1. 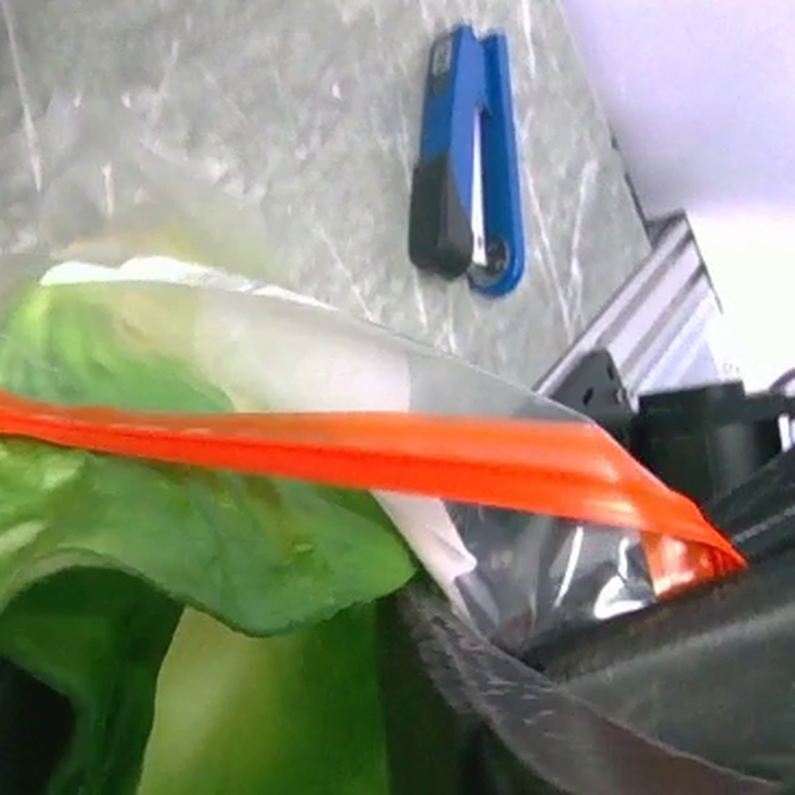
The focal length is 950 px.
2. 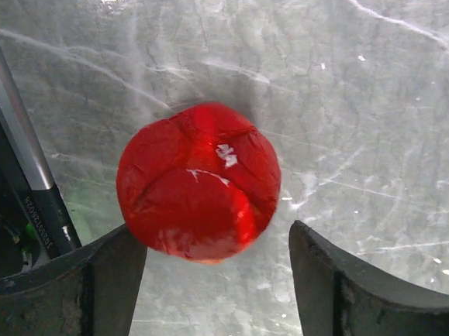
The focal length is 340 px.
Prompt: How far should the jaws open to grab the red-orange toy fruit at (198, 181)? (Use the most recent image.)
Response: 2.4 inches

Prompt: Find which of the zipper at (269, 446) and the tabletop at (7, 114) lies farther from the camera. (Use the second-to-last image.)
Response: The tabletop

